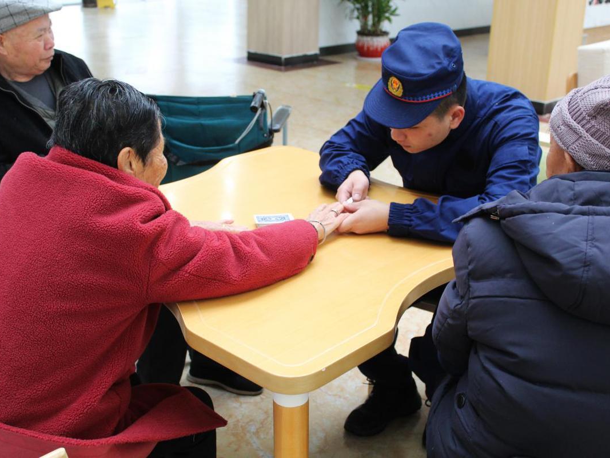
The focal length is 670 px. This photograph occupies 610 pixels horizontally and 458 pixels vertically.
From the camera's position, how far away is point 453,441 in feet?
4.23

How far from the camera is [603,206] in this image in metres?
1.11

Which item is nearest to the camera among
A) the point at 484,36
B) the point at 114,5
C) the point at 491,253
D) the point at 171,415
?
the point at 491,253

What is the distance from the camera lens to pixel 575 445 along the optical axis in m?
1.15

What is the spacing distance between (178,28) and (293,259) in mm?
9021

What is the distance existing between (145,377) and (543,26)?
463cm

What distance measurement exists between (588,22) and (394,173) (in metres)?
2.93

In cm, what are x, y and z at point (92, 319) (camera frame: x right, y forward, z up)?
(-42, 134, -18)

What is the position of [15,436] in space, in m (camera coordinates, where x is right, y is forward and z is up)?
(-0.54, 1.26, -0.39)

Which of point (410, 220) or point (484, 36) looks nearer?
point (410, 220)

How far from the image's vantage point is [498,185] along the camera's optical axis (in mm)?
1817

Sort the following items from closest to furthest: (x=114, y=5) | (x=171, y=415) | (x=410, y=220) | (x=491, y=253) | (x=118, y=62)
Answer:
(x=491, y=253) < (x=171, y=415) < (x=410, y=220) < (x=118, y=62) < (x=114, y=5)

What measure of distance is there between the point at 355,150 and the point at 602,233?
1.23 meters

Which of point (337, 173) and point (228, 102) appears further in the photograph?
point (228, 102)

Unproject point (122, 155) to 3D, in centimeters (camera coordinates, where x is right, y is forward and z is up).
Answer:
(-38, 139, 15)

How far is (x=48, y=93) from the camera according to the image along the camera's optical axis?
250 cm

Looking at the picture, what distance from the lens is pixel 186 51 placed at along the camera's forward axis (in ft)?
26.9

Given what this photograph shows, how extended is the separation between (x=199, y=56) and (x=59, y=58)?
564 cm

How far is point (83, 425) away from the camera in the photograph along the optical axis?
4.46ft

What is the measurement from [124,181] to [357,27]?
7654 mm

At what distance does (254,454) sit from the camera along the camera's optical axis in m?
2.13

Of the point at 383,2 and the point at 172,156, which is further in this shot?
the point at 383,2

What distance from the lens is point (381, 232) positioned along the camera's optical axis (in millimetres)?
1848
